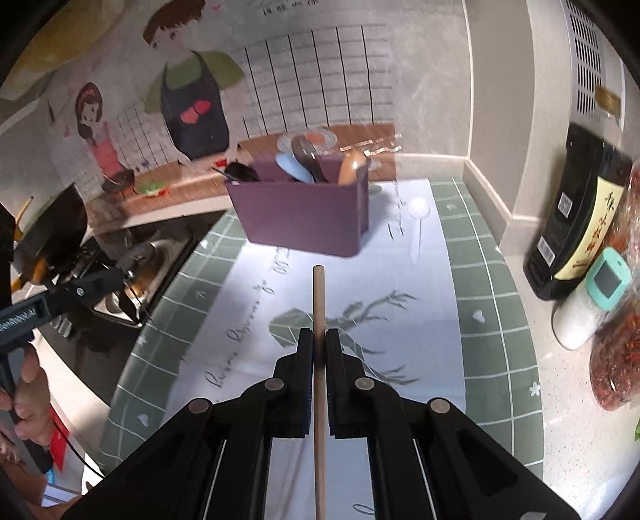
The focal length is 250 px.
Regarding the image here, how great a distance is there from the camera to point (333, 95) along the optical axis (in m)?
0.347

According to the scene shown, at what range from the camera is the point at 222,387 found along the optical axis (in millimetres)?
219

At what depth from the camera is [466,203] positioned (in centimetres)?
33.3

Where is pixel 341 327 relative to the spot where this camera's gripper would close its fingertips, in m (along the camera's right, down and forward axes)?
(0.022, 0.021, 0.124)

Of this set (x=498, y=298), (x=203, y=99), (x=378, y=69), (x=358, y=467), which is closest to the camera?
(x=358, y=467)

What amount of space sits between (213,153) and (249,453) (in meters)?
0.558

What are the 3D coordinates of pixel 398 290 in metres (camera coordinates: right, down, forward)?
(0.091, 0.021, 0.271)

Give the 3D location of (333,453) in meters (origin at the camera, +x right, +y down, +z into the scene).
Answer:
(0.012, 0.151, 0.165)

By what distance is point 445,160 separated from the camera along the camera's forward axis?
0.384 m

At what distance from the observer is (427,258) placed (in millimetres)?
293

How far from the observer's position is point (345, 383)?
77 millimetres

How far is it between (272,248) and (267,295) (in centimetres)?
8.5

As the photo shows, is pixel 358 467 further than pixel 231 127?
No

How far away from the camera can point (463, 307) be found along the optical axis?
0.774ft

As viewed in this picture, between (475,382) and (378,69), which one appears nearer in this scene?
(475,382)

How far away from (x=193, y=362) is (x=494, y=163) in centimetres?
49.1

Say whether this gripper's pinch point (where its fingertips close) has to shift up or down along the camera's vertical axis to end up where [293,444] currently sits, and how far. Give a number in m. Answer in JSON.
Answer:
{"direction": "down", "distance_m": 0.113}

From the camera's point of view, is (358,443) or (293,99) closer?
(358,443)

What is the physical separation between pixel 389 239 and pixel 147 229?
21.97 inches

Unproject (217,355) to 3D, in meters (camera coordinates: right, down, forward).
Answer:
(-0.112, 0.092, 0.246)

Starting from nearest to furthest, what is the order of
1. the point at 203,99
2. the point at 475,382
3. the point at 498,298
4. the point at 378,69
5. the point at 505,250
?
the point at 475,382 < the point at 498,298 < the point at 505,250 < the point at 378,69 < the point at 203,99

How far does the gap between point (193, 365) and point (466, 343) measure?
0.294 metres

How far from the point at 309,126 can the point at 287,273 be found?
0.930 ft

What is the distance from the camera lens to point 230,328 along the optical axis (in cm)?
27.3

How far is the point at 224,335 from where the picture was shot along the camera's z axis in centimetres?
26.6

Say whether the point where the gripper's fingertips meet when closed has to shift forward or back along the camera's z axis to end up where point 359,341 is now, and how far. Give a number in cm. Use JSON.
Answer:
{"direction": "forward", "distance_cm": 10.8}

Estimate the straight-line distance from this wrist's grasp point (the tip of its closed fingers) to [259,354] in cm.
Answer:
14.0
